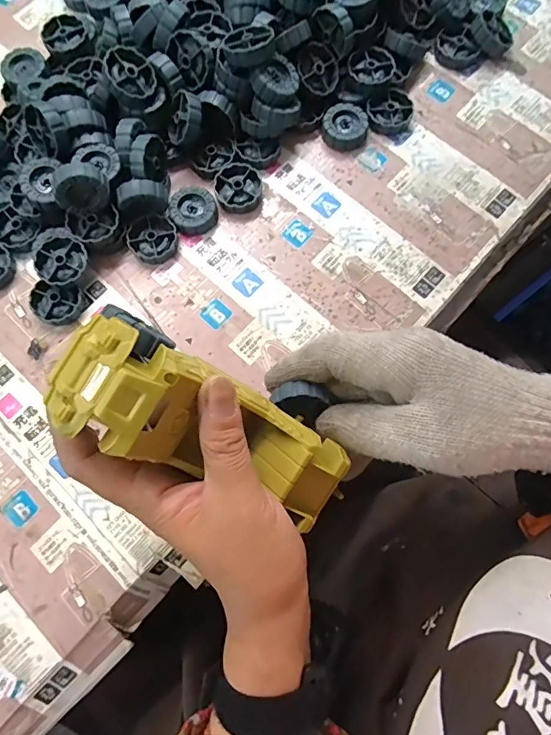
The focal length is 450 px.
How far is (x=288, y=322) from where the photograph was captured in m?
0.354

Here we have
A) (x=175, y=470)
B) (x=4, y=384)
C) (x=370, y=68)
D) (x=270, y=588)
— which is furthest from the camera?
(x=370, y=68)

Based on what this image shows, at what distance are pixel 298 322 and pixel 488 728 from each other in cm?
26.9

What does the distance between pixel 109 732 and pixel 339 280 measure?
0.435 meters

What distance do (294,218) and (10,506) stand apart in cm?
31.0

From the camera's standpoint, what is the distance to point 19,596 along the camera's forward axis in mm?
307

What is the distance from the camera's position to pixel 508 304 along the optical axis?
98.9 centimetres

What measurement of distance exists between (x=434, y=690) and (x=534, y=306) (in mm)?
894

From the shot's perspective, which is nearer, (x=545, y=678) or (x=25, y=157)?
(x=545, y=678)

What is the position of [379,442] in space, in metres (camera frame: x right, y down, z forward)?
(0.056, 0.041, 0.247)

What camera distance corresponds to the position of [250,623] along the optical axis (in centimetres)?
22.2

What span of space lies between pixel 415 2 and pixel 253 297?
297 mm

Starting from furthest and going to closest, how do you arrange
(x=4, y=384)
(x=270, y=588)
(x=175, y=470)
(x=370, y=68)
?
1. (x=370, y=68)
2. (x=4, y=384)
3. (x=175, y=470)
4. (x=270, y=588)

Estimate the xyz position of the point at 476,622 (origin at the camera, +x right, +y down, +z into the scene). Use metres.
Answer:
(0.120, 0.152, 0.272)

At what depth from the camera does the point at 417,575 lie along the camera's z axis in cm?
34.0

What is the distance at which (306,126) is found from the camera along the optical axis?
15.28 inches

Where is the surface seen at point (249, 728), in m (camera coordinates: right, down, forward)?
(-0.013, 0.181, 0.227)

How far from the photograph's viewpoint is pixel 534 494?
1.020 ft

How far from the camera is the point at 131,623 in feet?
1.058

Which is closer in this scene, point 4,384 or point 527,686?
point 527,686

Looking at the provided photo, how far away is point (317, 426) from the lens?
0.279 m

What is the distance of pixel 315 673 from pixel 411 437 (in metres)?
0.133
